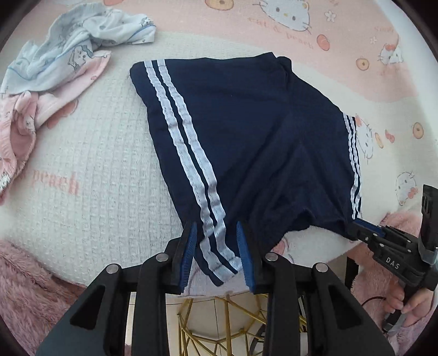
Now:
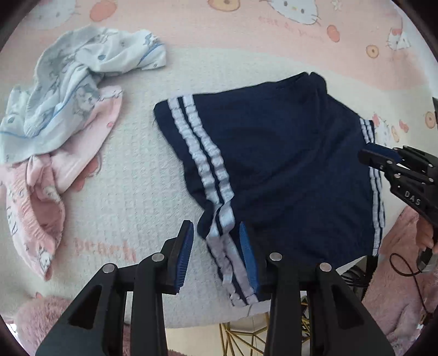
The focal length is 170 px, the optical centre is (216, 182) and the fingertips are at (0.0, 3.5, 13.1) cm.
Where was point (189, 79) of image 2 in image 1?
[169, 53]
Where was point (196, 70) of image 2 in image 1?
[177, 48]
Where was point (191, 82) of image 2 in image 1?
[170, 55]
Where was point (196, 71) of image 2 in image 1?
[177, 48]
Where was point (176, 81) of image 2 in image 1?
[158, 53]
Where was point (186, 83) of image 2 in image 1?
[165, 55]
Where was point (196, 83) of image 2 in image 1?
[174, 55]
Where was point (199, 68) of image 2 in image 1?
[180, 46]
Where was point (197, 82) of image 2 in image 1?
[175, 55]
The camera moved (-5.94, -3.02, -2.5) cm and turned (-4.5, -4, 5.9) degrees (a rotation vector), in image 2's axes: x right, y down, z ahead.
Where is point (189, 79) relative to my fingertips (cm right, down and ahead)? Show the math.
Same point in image 1: (169, 53)
Lens distortion: too large to triangulate
Depth by eye: about 24.1 cm
Right of the camera: about -4.5 cm
Down from the camera: about -16.9 cm
From the fingertips = (right, down, depth) - fingertips = (-4.5, -16.9, 24.1) - (0.0, 3.5, 13.1) = (-4.5, -20.4, 11.0) cm
Is that point where the fingertips would close? no
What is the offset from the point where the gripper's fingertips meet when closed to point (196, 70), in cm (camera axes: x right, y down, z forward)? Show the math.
Same point in image 1: (177, 48)
Lens distortion: too large to triangulate
Depth by eye: about 24.6 cm
Right of the camera: about -3.6 cm
Down from the camera: about -19.2 cm
From the fingertips = (right, down, depth) - fingertips = (-3.6, -19.2, 24.6) - (0.0, 3.5, 13.1) = (-3.6, -22.7, 11.5) cm
Is that point where the fingertips would close? no
